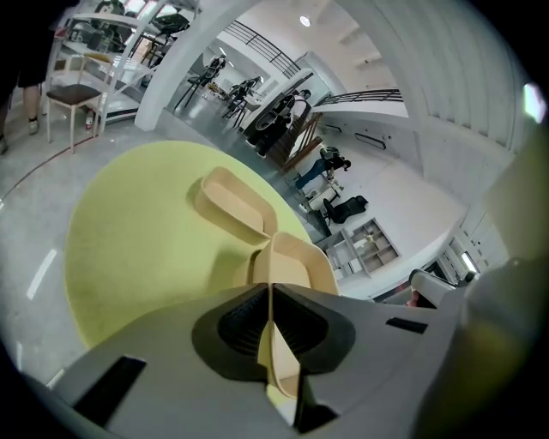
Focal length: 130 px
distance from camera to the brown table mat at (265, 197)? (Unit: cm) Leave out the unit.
No brown table mat in view

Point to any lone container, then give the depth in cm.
(228, 196), 26 centimeters

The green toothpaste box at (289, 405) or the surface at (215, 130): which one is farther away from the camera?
No green toothpaste box visible

